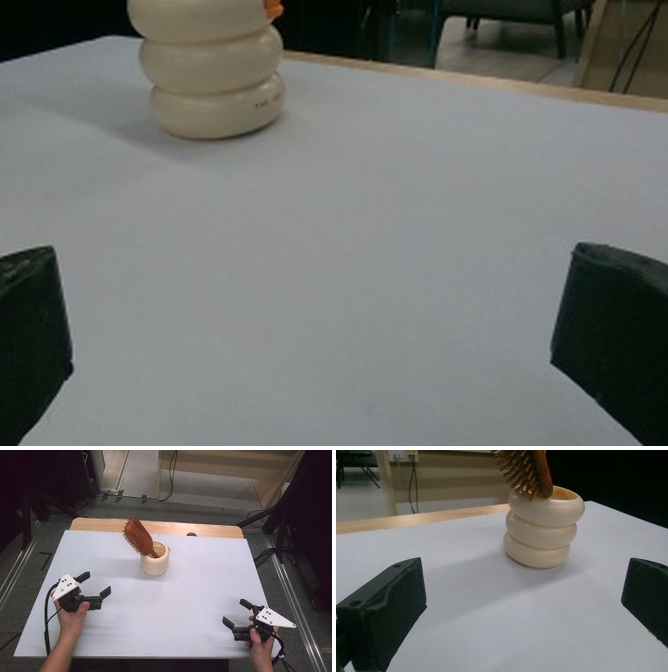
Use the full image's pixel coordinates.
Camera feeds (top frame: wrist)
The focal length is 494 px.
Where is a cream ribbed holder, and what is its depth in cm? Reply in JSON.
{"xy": [211, 69], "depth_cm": 32.3}
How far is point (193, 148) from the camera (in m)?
0.35
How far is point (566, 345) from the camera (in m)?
0.09
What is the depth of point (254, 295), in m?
0.21
